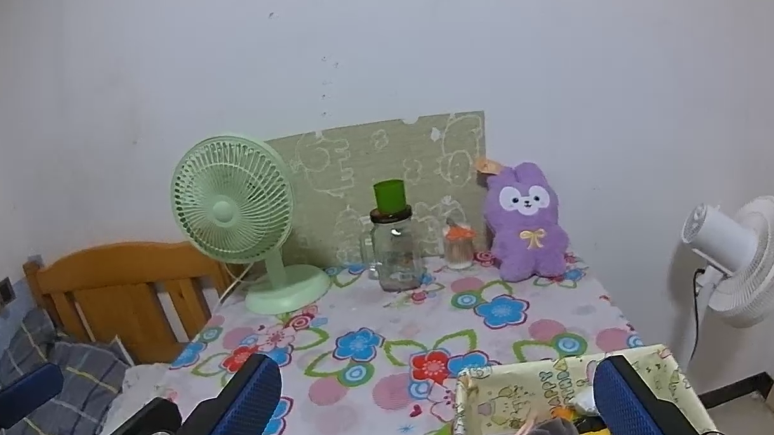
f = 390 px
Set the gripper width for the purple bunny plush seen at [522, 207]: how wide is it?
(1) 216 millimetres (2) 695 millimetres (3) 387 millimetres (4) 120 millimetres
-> 4
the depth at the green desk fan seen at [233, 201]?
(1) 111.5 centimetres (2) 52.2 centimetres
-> 2
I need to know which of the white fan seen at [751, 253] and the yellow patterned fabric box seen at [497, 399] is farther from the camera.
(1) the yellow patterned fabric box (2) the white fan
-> 2
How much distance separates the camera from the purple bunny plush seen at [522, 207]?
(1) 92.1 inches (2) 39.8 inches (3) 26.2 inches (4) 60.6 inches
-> 3
